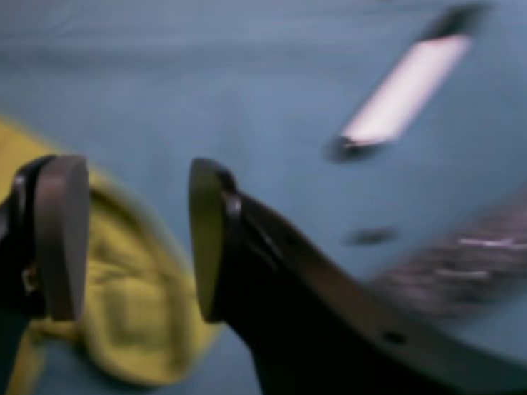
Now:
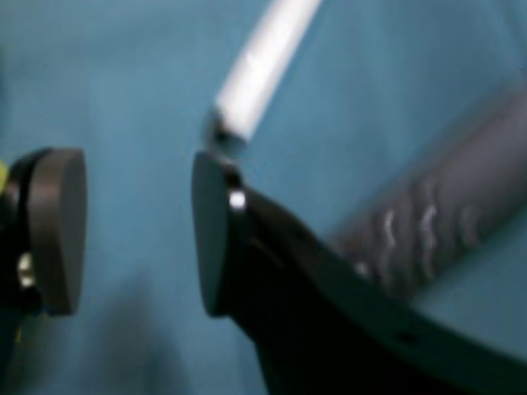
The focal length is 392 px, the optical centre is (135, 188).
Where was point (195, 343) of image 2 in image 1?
hidden
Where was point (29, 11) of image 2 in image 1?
[197, 8]
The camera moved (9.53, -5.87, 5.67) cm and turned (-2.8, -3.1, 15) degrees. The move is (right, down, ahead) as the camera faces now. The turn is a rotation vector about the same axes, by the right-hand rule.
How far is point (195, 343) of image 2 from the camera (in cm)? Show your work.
Same point in image 1: hidden, so can't triangulate
Depth: about 18.5 cm
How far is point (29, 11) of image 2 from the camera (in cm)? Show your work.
Same point in image 1: (197, 8)
Lens distortion: small
Corrected for the turn = (197, 8) rotated by (2.8, 3.1, -15) degrees = (167, -30)
Parallax in x = 167 - 29 = 138 px
Pixels from centre = 167 - 135 = 32 px
Depth = (focal length * move right - pixels from centre * move ahead) / parallax = (392 * 9.53 - 32 * 5.67) / 138 = (3735.76 - 181.44) / 138 = 3554.32 / 138 = 25.8 cm
